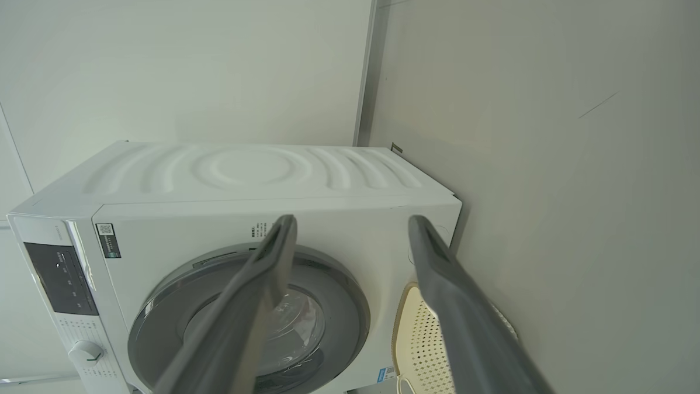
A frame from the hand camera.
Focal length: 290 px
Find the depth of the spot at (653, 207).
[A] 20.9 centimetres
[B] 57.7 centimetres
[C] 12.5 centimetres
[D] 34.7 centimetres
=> D
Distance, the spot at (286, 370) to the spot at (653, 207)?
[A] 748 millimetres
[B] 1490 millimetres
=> A
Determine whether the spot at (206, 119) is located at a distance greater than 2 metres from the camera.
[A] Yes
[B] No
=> B
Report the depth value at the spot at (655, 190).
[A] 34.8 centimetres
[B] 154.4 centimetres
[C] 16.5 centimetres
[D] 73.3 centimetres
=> A
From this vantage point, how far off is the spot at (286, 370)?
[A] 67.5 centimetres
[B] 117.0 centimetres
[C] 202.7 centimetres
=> A
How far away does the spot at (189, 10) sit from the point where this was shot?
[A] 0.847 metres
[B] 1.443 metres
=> A
